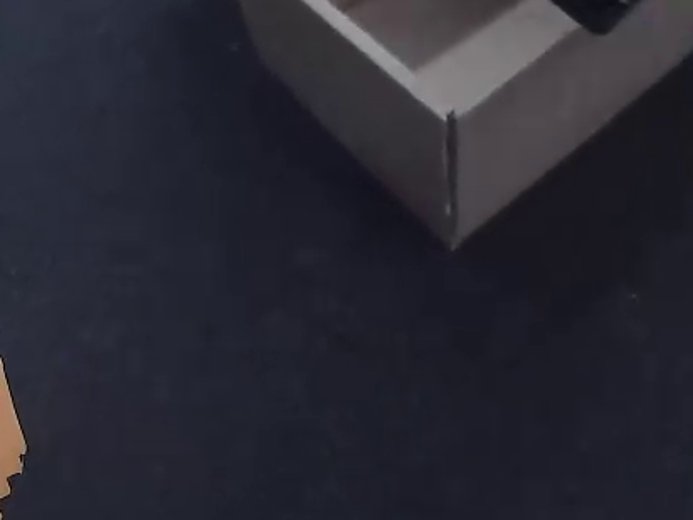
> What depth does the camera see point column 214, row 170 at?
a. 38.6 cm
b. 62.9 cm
a
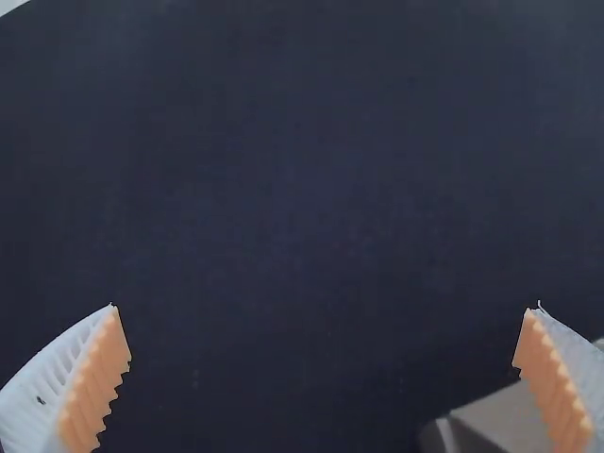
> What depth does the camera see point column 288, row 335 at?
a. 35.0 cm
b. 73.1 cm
a
